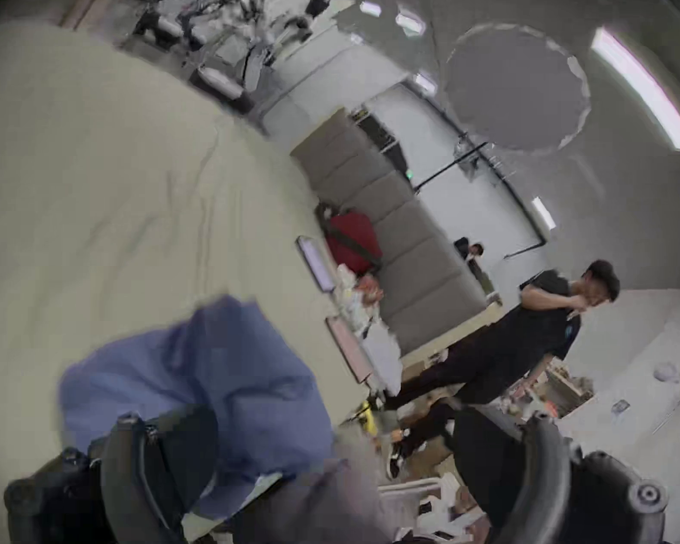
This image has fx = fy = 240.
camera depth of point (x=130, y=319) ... 0.19m.
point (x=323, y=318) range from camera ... 0.54m.
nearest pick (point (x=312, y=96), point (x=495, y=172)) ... Point (x=312, y=96).
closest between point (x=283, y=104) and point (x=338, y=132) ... Point (x=338, y=132).
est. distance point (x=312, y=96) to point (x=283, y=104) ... 0.43m.
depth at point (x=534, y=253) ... 5.29m.
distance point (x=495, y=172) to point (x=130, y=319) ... 7.12m.
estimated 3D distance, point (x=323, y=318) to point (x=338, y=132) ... 0.94m.
